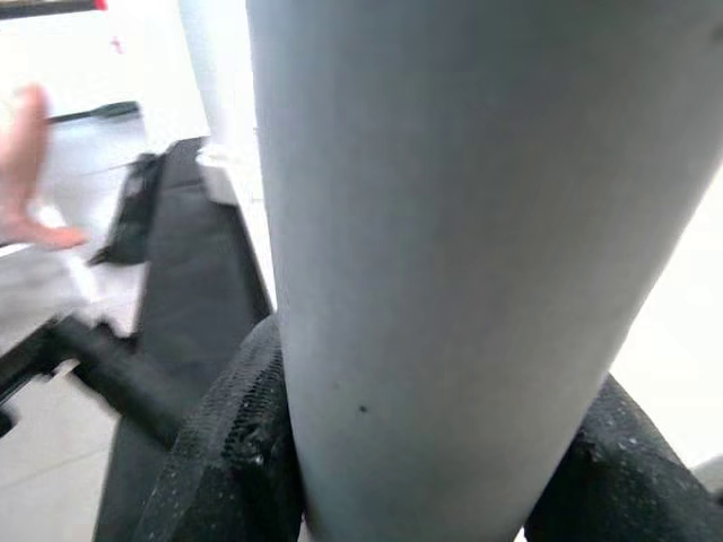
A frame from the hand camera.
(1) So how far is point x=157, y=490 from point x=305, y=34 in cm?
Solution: 5.5 cm
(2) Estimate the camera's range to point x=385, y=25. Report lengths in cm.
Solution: 3.6 cm
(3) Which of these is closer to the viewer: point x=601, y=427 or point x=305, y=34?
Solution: point x=305, y=34
